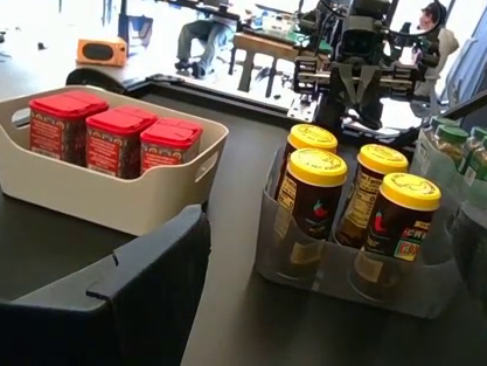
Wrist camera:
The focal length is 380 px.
The distance from the fingertips to the white bin seen at (105, 199) is 31.2 cm.
